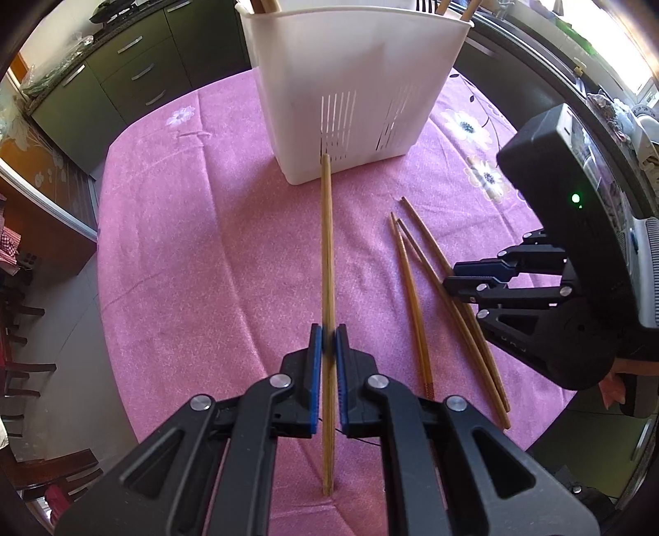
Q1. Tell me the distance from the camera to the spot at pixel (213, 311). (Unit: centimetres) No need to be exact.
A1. 19cm

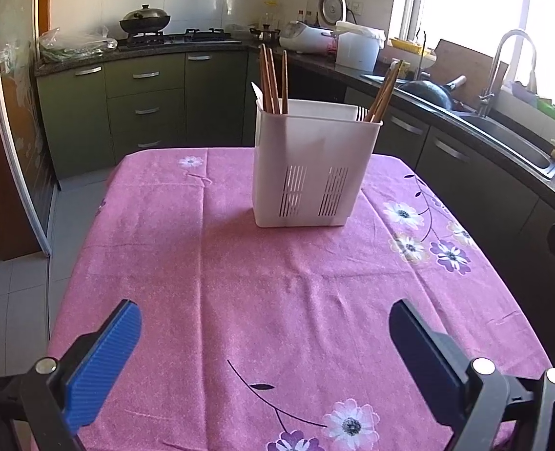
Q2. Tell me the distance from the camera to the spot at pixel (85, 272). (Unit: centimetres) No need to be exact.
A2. 29cm

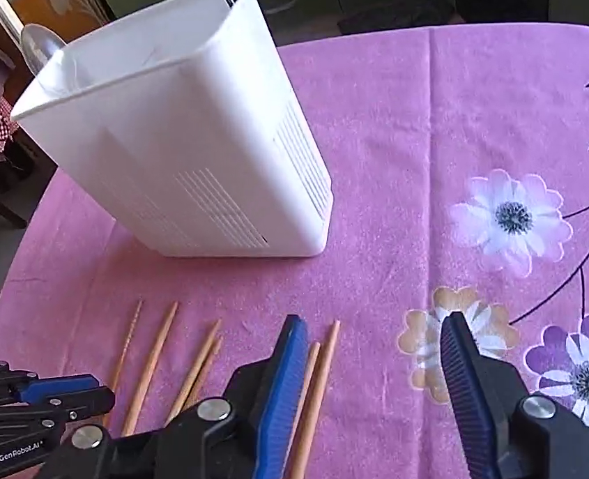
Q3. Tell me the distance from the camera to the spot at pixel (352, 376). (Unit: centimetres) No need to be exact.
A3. 22cm

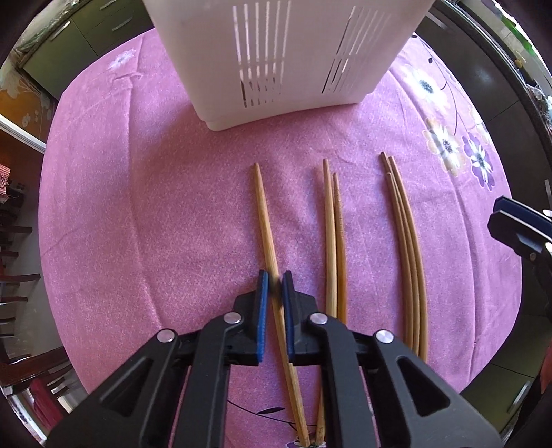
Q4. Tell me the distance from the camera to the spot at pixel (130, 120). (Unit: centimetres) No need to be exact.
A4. 14cm

